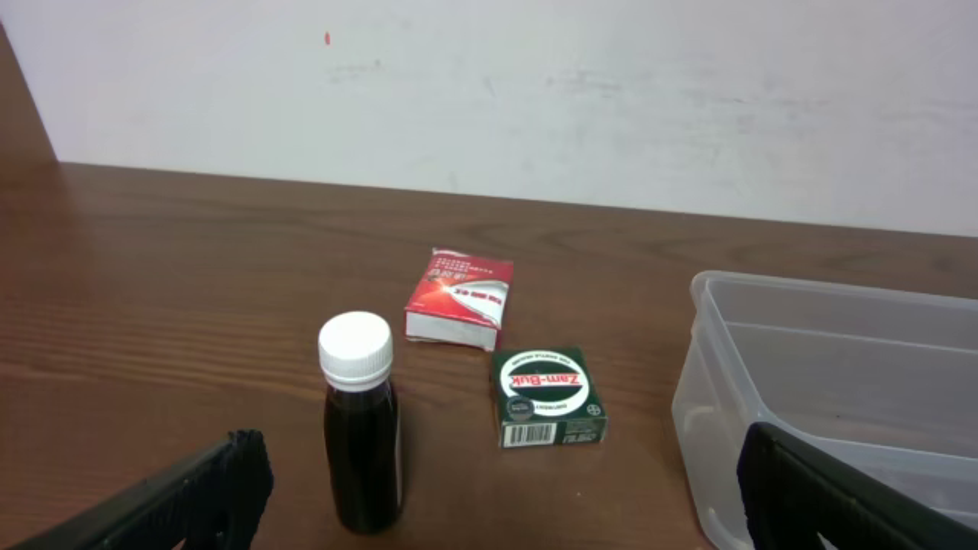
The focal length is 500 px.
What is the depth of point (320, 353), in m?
0.20
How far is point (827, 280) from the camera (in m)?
0.50
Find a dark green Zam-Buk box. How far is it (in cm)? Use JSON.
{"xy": [547, 402], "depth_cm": 29.6}
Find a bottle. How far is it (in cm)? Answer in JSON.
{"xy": [361, 420], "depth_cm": 20.8}
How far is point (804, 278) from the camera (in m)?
0.50
